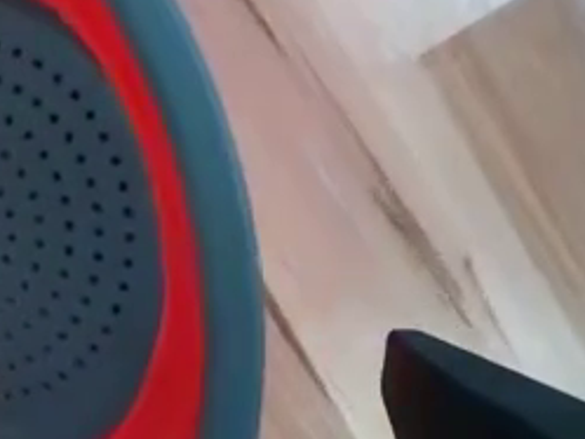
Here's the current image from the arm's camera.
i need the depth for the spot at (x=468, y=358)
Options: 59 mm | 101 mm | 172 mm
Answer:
101 mm
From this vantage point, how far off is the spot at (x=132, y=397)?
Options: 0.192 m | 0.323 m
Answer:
0.192 m
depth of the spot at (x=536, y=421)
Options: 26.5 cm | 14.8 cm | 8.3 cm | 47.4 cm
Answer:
8.3 cm
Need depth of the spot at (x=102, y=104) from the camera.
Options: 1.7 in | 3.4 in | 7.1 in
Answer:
7.1 in
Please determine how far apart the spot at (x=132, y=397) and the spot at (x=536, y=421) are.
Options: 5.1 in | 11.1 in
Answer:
5.1 in
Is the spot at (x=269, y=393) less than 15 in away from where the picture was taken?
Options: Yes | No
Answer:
Yes
